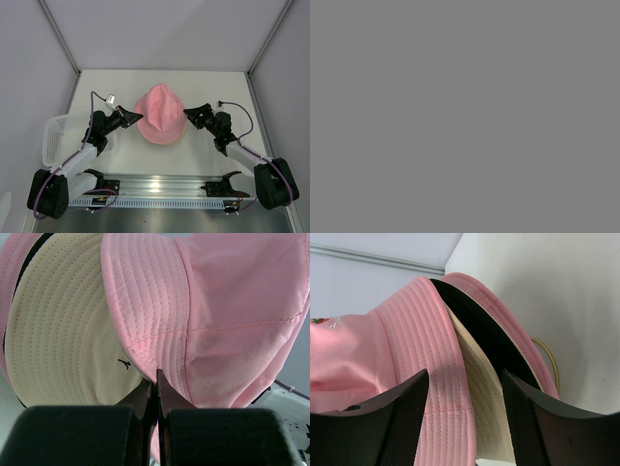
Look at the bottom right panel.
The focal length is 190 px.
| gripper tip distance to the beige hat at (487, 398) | 3.0 centimeters |
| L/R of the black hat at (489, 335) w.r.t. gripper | right |
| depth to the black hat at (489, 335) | 15.6 centimeters |
